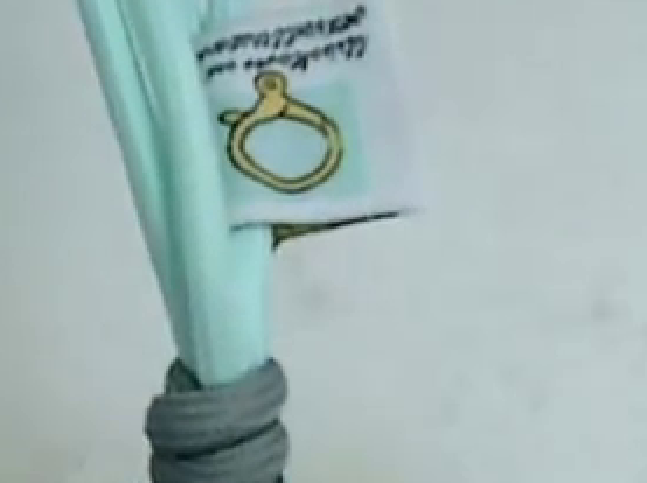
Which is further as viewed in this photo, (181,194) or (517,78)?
(517,78)

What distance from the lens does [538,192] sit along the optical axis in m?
0.317

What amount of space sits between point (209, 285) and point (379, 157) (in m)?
0.025

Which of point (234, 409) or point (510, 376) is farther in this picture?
point (510, 376)

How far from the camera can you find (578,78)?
326mm

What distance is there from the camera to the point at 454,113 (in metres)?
0.325

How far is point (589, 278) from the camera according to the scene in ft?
1.016

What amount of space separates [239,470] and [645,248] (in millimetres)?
217

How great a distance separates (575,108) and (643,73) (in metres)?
0.022

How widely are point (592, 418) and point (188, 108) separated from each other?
20.8cm

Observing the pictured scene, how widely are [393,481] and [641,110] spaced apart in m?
0.130

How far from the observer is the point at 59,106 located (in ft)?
1.092

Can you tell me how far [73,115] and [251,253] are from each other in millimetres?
221

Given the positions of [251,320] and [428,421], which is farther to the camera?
[428,421]

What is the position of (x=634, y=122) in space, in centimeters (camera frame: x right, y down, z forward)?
(9.0, -3.4, 32.2)

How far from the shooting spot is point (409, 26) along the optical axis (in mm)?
333

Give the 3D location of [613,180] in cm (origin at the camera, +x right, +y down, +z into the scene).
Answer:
(8.3, -1.7, 31.7)

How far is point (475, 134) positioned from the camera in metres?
0.323

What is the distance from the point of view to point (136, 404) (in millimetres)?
305

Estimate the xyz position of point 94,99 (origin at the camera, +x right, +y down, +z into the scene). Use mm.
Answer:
(-72, -45, 333)

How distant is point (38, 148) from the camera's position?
0.329m
